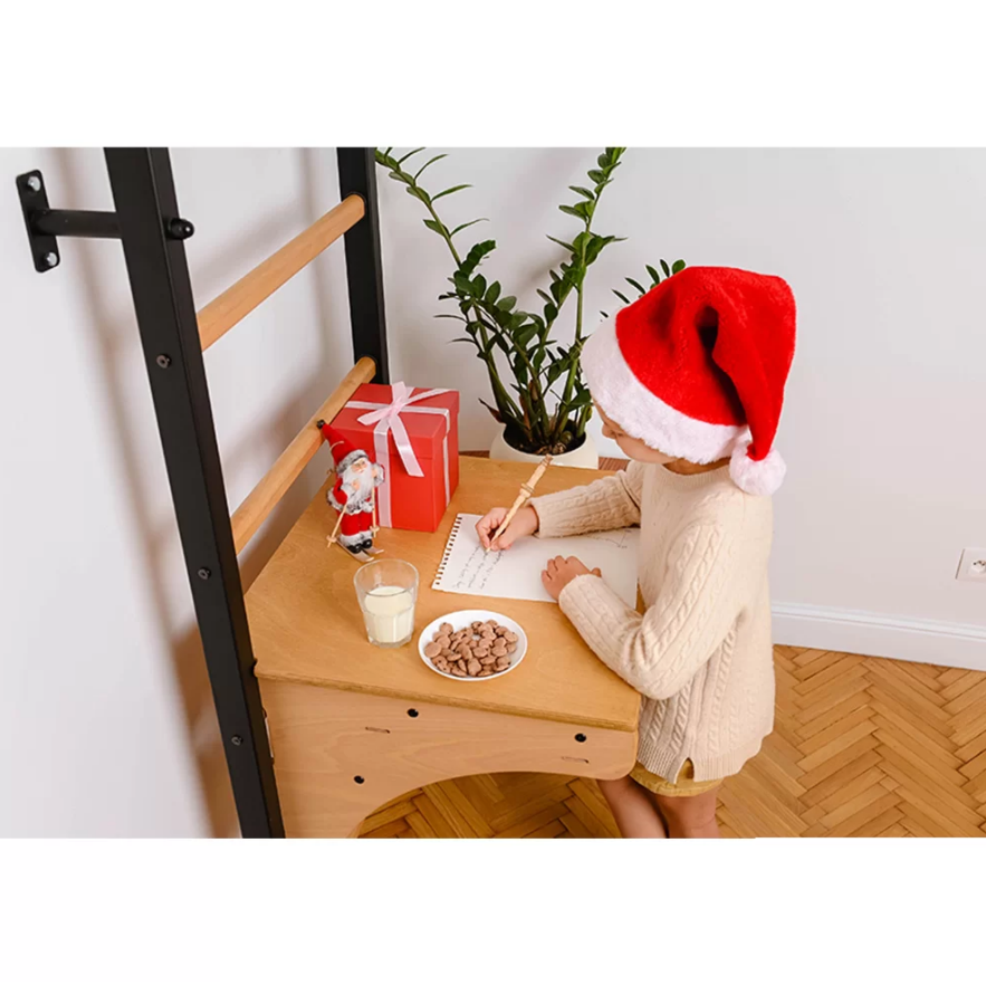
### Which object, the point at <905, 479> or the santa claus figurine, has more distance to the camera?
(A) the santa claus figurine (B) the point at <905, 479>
(B)

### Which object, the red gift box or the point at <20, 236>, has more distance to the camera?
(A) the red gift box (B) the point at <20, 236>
(A)

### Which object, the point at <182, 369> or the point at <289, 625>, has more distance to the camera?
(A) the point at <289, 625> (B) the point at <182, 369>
(A)

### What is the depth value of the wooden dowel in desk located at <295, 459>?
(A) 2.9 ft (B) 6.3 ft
(B)

